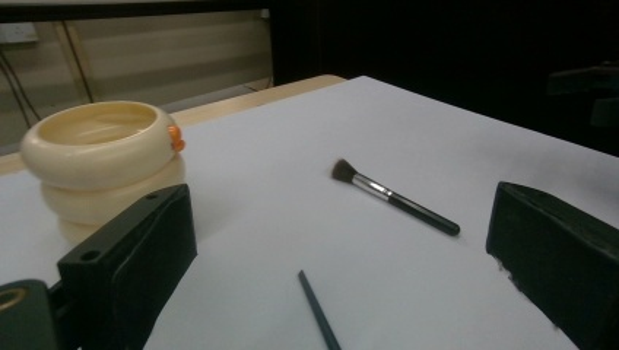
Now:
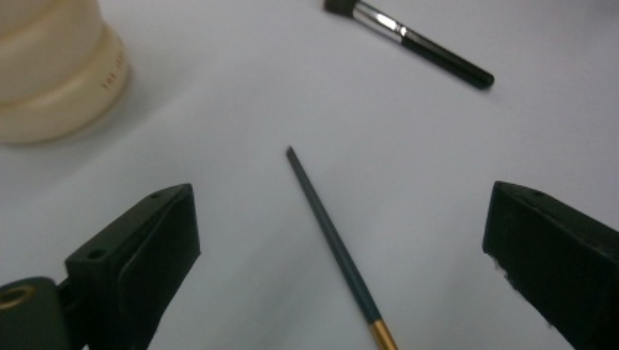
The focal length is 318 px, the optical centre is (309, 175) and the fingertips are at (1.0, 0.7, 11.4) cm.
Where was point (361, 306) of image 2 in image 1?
out of view
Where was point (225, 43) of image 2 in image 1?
[259, 196]
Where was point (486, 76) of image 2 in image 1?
[454, 226]
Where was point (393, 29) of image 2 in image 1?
[381, 191]
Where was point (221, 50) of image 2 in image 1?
[255, 201]
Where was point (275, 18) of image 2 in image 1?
[296, 181]
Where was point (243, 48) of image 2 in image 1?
[271, 201]
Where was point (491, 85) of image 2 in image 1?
[458, 232]
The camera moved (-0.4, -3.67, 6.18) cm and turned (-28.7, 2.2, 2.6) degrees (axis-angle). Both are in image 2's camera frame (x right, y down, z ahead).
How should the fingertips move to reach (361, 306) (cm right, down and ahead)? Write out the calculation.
Same point in image 1: out of view, so can't triangulate
Estimated depth ≈ 15.9 cm
Right of the camera = (x − centre x) × depth / focal length = (361 − 309) × 15.9 / 318 = 2.6 cm
Down from the camera = (y − centre y) × depth / focal length = (306 − 175) × 15.9 / 318 = 6.6 cm
Offset = (right, down, depth) − fingertips = (2.6, 6.6, 15.9) − (1.0, 0.7, 11.4) = (1.6, 5.9, 4.5) cm
Between the fingers? no
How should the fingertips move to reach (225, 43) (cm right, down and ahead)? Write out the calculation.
Same point in image 1: (259, 196)
Lens distortion: small
Without the rotation = (259, 196) rotated by (28.7, -2.2, -2.6) degrees = (238, 30)
Shift in x = 238 − 225 = 13 px
Pixels from centre = 238 − 309 = -71 px
Depth = (focal length × move right − pixels from centre × move ahead) / shift = (318 × (-0.4) − (-71) × 6.18) / 13 = (-127.2 − (-438.78)) / 13 = 311.58 / 13 = 24.0 cm
Right of the camera ≈ -6.4 cm
Down from the camera ≈ -10.1 cm
Offset = (right, down, depth) − fingertips = (-6.4, -10.1, 24.0) − (1.0, 0.7, 11.4) = (-7.4, -10.8, 12.6) cm
Between the fingers? no
